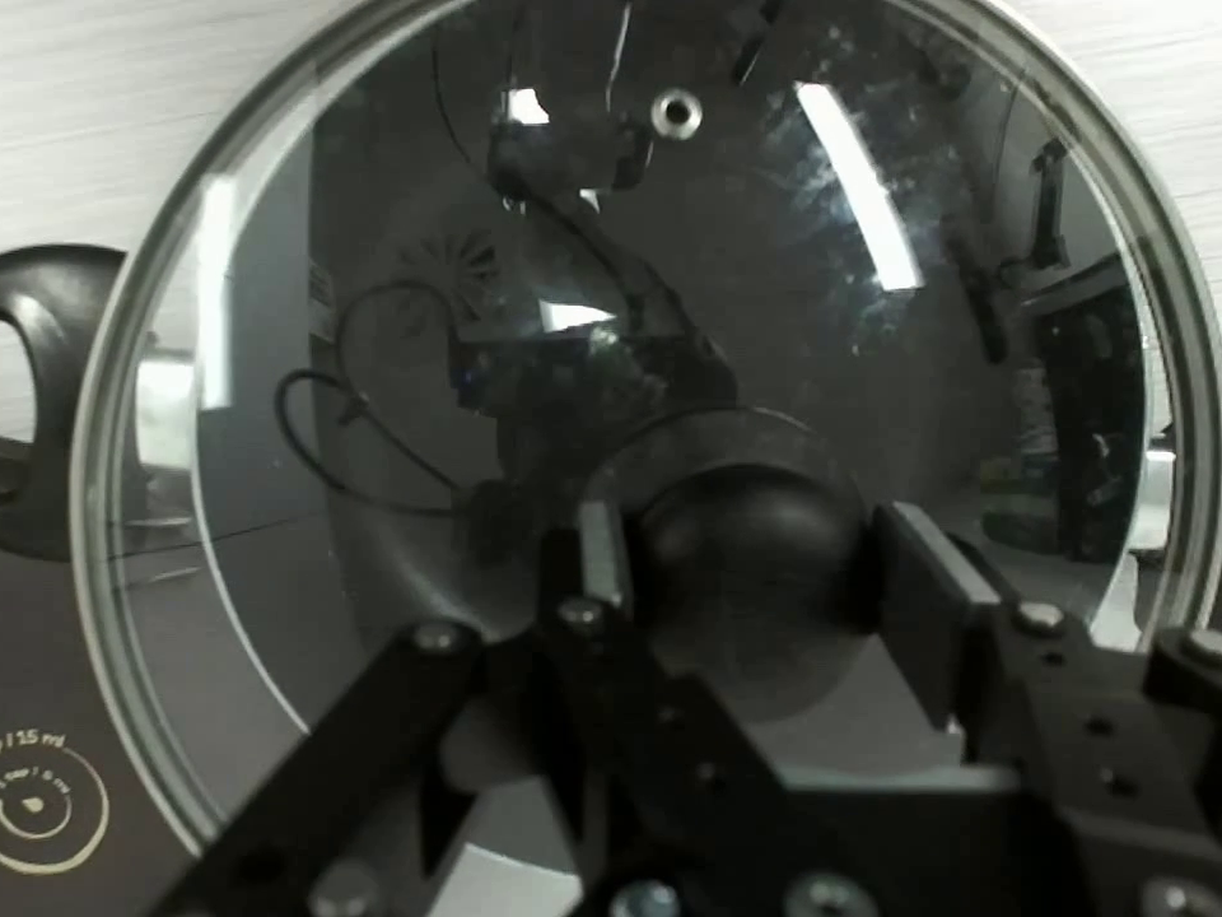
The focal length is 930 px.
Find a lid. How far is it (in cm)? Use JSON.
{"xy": [609, 246], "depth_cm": 20.1}
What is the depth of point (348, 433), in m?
0.21
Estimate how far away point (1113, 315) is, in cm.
21.6
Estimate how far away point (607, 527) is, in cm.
15.3
